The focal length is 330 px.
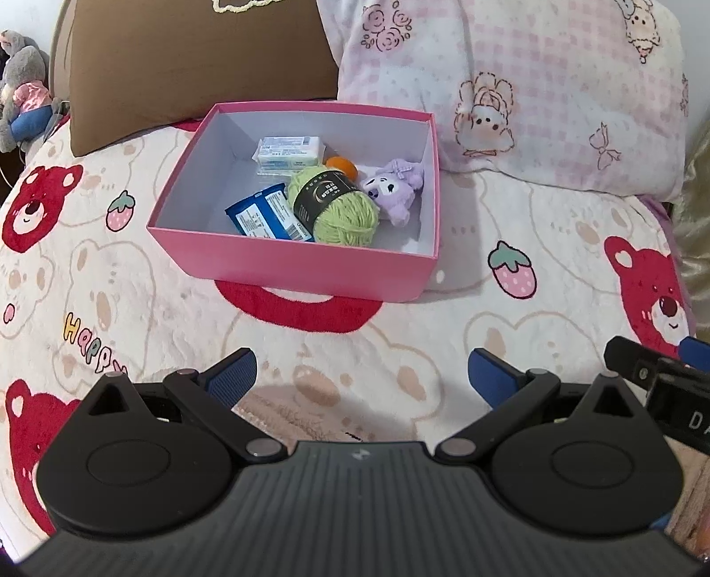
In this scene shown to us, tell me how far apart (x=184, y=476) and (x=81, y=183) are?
0.627 meters

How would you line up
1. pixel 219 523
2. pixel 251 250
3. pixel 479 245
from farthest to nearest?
pixel 479 245, pixel 251 250, pixel 219 523

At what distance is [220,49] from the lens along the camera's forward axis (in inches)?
14.79

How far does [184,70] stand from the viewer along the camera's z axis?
391mm

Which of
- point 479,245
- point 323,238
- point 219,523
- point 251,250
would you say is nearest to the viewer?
point 219,523

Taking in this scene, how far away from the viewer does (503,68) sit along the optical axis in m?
0.338

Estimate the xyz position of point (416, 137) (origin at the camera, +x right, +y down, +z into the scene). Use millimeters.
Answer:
(69, -168, 372)

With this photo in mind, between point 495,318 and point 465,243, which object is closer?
point 495,318

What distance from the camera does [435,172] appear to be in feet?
0.991

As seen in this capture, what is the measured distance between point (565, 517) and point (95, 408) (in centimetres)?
11.3

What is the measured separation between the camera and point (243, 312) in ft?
1.093

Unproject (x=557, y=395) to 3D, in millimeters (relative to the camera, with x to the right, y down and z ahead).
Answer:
(59, 36, 82)

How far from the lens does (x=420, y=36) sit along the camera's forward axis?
32.5 cm

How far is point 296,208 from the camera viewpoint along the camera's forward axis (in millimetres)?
343

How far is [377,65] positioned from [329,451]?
1.404ft

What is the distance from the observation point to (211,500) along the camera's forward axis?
0.043 meters

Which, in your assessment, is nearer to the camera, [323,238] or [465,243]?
[323,238]

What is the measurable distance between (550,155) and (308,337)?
40.4 cm

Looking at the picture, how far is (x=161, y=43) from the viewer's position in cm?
34.9

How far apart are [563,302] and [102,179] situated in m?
0.714

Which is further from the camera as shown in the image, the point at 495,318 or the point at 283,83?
the point at 283,83

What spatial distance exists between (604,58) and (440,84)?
259 millimetres

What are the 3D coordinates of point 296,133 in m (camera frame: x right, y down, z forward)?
(-0.080, -0.180, 0.386)
